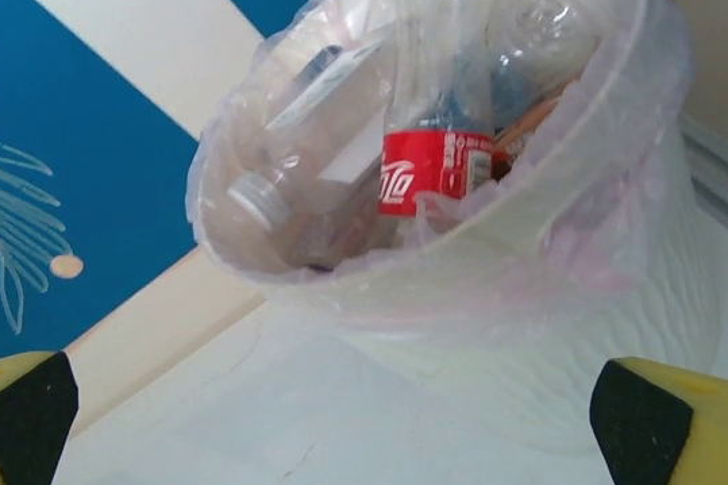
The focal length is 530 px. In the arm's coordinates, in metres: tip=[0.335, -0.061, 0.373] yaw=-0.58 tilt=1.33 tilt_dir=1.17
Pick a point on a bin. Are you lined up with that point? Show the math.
Bin: pixel (572, 312)
Going straight down, the gripper lands: below the image
Gap right in the image ≈ 0.023 m
Gap up in the image ≈ 0.081 m
Image right, in the arm's axes = (cos(yaw), sin(yaw)) = (cos(-0.58), sin(-0.58)) = (0.836, -0.548)
Image up, in the arm's axes = (-sin(yaw), cos(yaw)) = (0.548, 0.836)
Move = gap right × image right + gap up × image up = 0.023 × (0.836, -0.548) + 0.081 × (0.548, 0.836) = (0.064, 0.055) m
New position = tip + move = (0.335, -0.061) + (0.064, 0.055) = (0.399, -0.006) m
Length of the move = √(0.064² + 0.055²) = 0.084 m
Lined up (within 0.02 m)? 0.084 ≥ 0.02, so no
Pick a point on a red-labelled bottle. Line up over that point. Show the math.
Red-labelled bottle: pixel (436, 170)
Going straight down, the gripper lands: below the image
Gap right in the image ≈ -0.009 m
Gap up in the image ≈ 0.156 m
Image right, in the arm's axes = (cos(yaw), sin(yaw)) = (cos(-0.58), sin(-0.58)) = (0.836, -0.548)
Image up, in the arm's axes = (-sin(yaw), cos(yaw)) = (0.548, 0.836)
Move = gap right × image right + gap up × image up = -0.009 × (0.836, -0.548) + 0.156 × (0.548, 0.836) = (0.078, 0.135) m
New position = tip + move = (0.335, -0.061) + (0.078, 0.135) = (0.413, 0.074) m
Length of the move = √(0.078² + 0.135²) = 0.156 m
Lined up before moving (within 0.02 m)? 0.156 ≥ 0.02, so no
